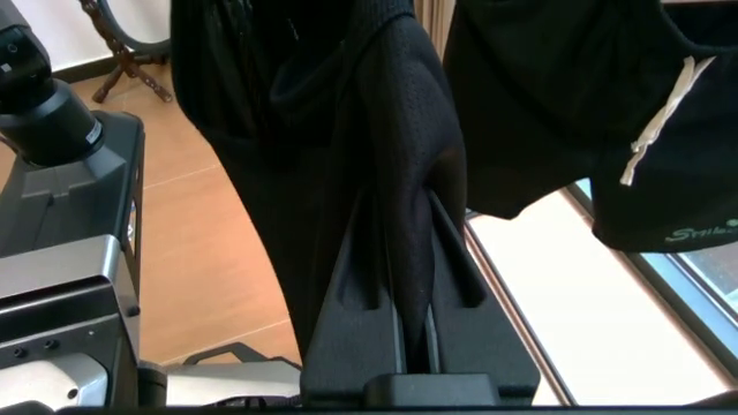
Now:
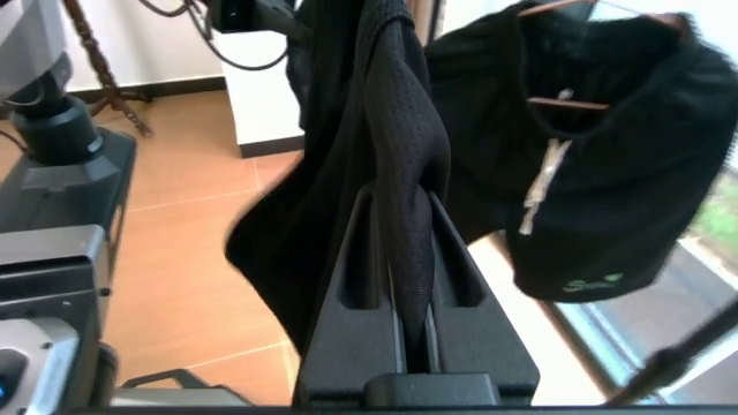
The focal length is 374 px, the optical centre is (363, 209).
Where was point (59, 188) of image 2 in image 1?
[63, 192]
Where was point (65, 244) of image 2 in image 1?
[77, 263]
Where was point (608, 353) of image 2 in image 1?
[692, 291]
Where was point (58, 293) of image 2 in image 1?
[80, 322]
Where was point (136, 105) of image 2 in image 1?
[151, 69]
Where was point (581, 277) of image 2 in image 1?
[693, 224]
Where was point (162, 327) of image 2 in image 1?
[214, 298]
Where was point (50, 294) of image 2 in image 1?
[72, 324]
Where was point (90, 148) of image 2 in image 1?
[88, 138]
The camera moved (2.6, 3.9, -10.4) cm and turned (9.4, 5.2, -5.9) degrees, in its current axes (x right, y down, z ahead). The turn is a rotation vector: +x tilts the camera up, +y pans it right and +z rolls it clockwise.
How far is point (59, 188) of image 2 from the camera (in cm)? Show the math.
In image 1: (63, 192)
Lens distortion: small
With the camera's turn undone = (63, 192) rotated by (-9.4, -5.2, 5.9) degrees = (3, 219)
Shift in x = 3 − 59 = -56 px
Pixels from centre = 3 − 363 = -360 px
Depth = (focal length × move right − pixels from centre × move ahead) ÷ shift = (374 × 2.6 − (-360) × (-10.4)) ÷ (-56) = (972.4 − 3744) ÷ (-56) = -2771.6 ÷ (-56) = 49.5 cm
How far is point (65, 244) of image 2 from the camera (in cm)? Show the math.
In image 1: (77, 263)
Lens distortion: small
With the camera's turn undone = (77, 263) rotated by (-9.4, -5.2, 5.9) degrees = (0, 299)
Shift in x = 0 − 65 = -65 px
Pixels from centre = 0 − 363 = -363 px
Depth = (focal length × move right − pixels from centre × move ahead) ÷ shift = (374 × 2.6 − (-363) × (-10.4)) ÷ (-65) = (972.4 − 3775.2) ÷ (-65) = -2802.8 ÷ (-65) = 43.1 cm
